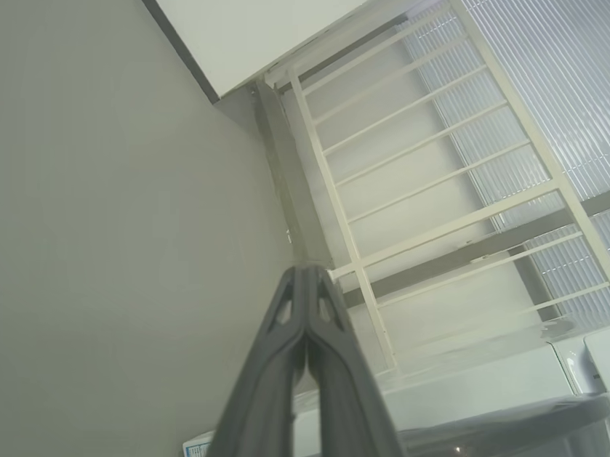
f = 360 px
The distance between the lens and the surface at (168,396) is 71.0 centimetres.
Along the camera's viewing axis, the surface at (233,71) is 129.6 centimetres out.
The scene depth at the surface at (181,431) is 70.2 centimetres.
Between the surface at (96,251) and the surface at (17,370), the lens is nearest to the surface at (17,370).
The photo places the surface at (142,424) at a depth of 64.2 centimetres.
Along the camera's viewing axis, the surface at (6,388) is 49.4 centimetres out.
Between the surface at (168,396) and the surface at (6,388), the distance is 28.2 centimetres.
